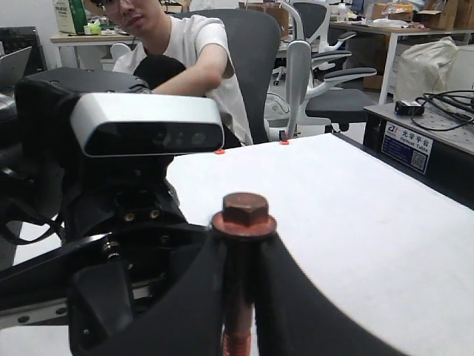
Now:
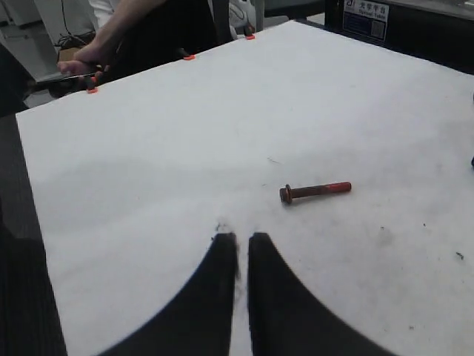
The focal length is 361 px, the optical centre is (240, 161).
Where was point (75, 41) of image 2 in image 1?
hidden
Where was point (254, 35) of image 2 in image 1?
[289, 141]
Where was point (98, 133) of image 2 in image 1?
hidden
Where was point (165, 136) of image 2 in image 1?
hidden
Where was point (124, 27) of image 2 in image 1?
hidden
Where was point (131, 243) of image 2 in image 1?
out of view
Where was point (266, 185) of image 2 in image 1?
hidden
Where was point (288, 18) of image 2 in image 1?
[331, 119]
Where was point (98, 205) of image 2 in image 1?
hidden
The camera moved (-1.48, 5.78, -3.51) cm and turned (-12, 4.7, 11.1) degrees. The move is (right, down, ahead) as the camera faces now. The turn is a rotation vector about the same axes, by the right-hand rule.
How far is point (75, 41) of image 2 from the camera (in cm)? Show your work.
In image 1: hidden, so can't triangulate
Estimated depth ≈ 244.8 cm
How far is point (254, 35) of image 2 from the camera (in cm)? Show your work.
In image 1: (289, 141)
Lens distortion: small
Without the rotation = (289, 141) rotated by (12, -4.7, -11.1) degrees = (248, 57)
Parallax in y = 57 − 35 = 22 px
Pixels from centre = 57 − 161 = -104 px
Depth = (focal length × move down − pixels from centre × move ahead) / parallax = (361 × 5.78 − (-104) × (-3.51)) / 22 = (2086.58 − 365.04) / 22 = 1721.54 / 22 = 78.3 cm
